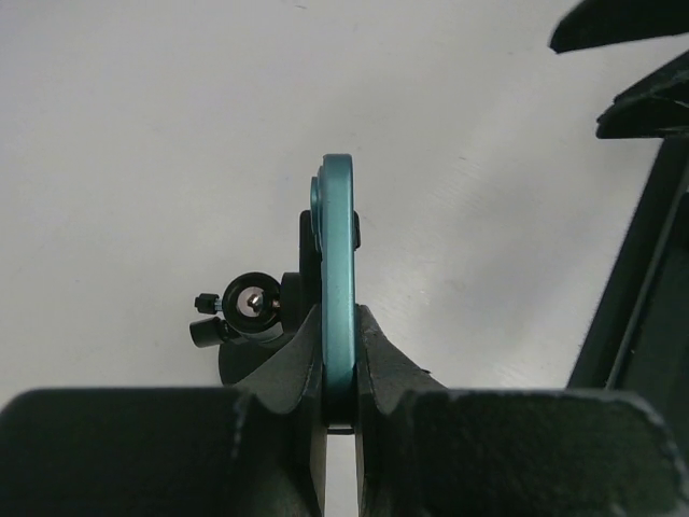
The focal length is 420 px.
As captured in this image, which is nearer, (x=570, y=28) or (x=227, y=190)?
(x=570, y=28)

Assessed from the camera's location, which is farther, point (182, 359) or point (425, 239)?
point (425, 239)

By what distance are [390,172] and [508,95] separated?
0.164m

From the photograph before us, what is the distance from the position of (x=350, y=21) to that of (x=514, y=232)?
29.9 cm

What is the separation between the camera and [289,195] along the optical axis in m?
0.393

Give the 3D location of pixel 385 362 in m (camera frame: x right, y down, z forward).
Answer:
(0.008, 0.021, 0.091)

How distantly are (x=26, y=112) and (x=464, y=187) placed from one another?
0.436 metres

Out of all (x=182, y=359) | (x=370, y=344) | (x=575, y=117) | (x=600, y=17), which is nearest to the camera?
(x=370, y=344)

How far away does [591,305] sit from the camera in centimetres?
36.8

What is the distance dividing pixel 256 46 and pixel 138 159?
17.8 cm

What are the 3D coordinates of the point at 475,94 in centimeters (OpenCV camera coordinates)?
(13.5, -18.1, 44.4)

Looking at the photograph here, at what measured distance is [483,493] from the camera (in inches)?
1.16

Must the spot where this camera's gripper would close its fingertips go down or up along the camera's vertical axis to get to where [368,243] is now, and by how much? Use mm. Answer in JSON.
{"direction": "up", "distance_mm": 36}

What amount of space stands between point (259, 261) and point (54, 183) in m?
0.209

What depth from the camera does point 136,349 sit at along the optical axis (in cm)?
33.9

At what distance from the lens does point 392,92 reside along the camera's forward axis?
0.440 meters

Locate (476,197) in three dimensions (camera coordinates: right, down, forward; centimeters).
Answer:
(12.2, -6.4, 40.0)

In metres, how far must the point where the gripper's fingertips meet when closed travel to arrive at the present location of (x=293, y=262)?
0.227

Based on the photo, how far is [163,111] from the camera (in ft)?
1.378

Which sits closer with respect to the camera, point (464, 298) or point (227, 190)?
point (464, 298)

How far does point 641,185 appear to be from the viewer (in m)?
0.413

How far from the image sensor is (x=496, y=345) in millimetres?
352

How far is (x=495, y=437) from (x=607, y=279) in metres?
0.412

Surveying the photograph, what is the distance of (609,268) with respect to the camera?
1.250 ft

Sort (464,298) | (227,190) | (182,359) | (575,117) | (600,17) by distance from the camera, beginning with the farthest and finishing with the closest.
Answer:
1. (575,117)
2. (227,190)
3. (464,298)
4. (182,359)
5. (600,17)

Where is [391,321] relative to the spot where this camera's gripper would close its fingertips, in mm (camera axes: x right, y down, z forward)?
(38, 30, 206)

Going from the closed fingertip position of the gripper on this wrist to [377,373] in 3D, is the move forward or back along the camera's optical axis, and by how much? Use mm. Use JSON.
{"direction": "back", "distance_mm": 64}
